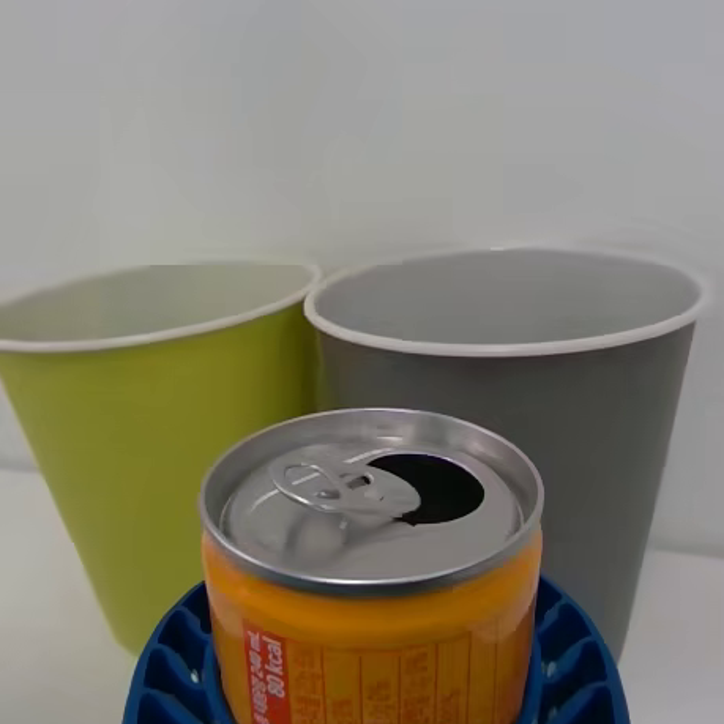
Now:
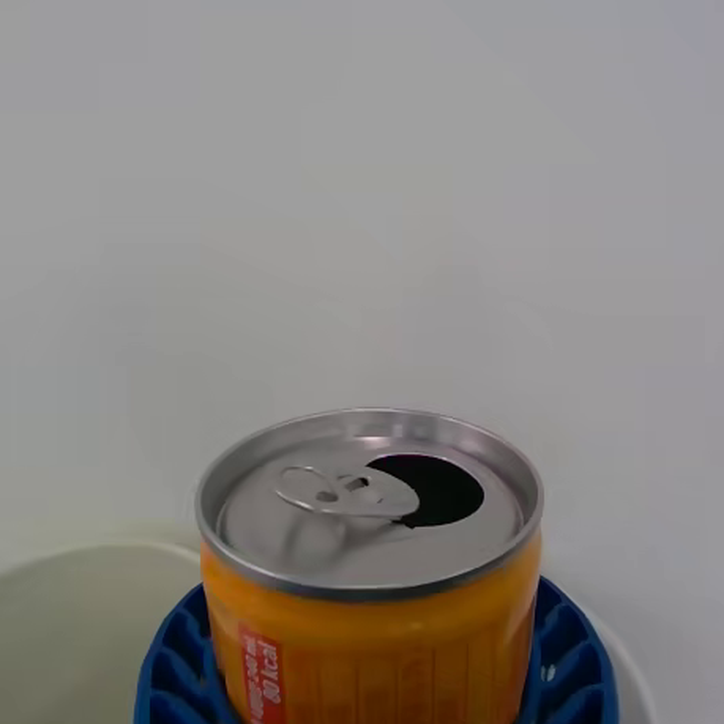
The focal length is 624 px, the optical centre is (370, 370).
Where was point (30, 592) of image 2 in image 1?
[139, 290]
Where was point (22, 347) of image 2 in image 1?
[148, 60]
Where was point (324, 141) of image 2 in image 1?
out of view
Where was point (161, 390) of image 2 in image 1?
[255, 86]
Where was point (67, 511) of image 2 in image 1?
[173, 235]
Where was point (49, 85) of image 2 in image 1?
out of view
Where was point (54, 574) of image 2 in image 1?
[159, 279]
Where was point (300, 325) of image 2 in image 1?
out of view
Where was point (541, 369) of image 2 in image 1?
[580, 7]
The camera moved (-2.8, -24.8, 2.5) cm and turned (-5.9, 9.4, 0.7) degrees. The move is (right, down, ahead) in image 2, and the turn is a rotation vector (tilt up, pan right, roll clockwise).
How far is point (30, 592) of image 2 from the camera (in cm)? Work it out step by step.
Same point in image 1: (139, 290)
Lens distortion: small
Corrected for the turn = (139, 290) rotated by (5.9, -9.4, -0.7) degrees = (6, 218)
Disparity in y = 218 − 592 = -374 px
Pixels from centre = 218 − 370 = -152 px
Depth = (focal length × move down − pixels from centre × move ahead) ÷ disparity = (624 × (-24.8) − (-152) × 2.5) ÷ (-374) = (-15475.2 − (-380)) ÷ (-374) = -15095.2 ÷ (-374) = 40.4 cm
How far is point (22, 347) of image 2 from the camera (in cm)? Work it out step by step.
Same point in image 1: (148, 60)
Lens distortion: small
Corrected for the turn = (148, 60) rotated by (5.9, -9.4, -0.7) degrees = (0, -51)
Disparity in y = -51 − 347 = -398 px
Pixels from centre = -51 − 370 = -421 px
Depth = (focal length × move down − pixels from centre × move ahead) ÷ disparity = (624 × (-24.8) − (-421) × 2.5) ÷ (-398) = (-15475.2 − (-1052.5)) ÷ (-398) = -14422.7 ÷ (-398) = 36.2 cm
